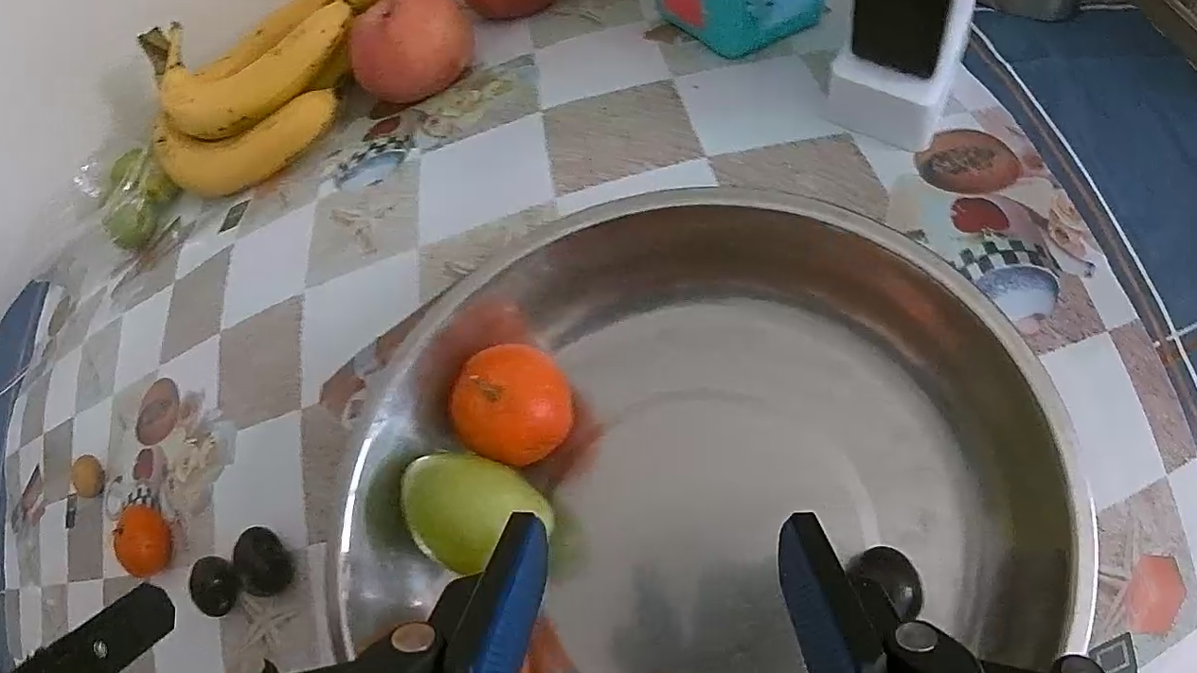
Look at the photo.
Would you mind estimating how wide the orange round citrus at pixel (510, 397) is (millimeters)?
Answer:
Approx. 39 mm.
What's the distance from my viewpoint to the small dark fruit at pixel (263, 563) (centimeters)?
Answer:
Approx. 18 cm.
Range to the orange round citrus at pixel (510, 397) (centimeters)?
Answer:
Approx. 18 cm.
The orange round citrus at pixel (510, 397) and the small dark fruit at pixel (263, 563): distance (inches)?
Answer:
Approx. 5 in.
